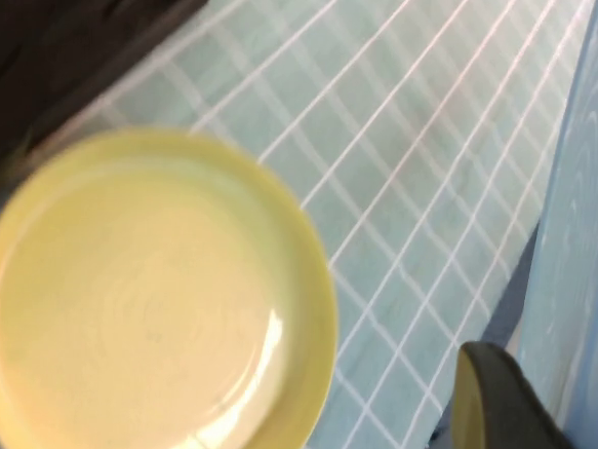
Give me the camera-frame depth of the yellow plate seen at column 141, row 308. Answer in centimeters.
about 30.4 cm
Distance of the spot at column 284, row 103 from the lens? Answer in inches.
about 16.3 in
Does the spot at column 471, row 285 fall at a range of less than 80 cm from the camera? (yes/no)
yes
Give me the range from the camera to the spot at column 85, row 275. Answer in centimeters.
about 28.9 cm
